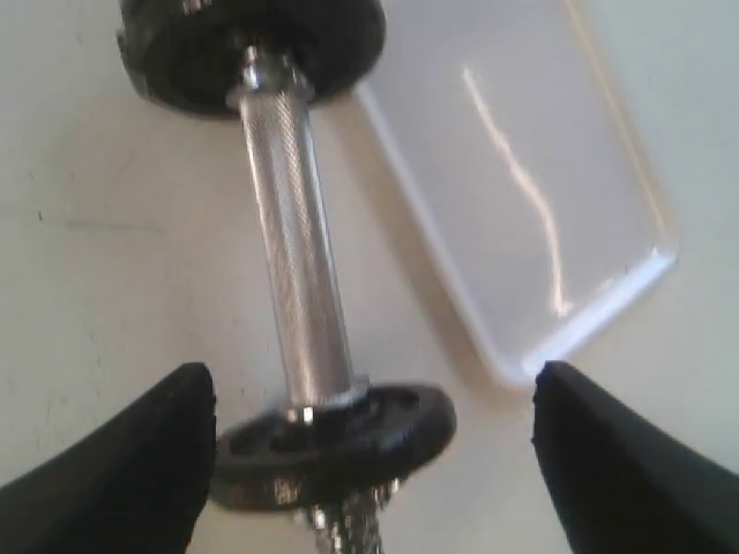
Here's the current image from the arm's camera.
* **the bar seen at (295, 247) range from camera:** 197 mm
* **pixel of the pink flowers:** can't see any pink flowers
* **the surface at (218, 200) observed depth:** 255 mm
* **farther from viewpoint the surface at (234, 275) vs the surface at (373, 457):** the surface at (234, 275)
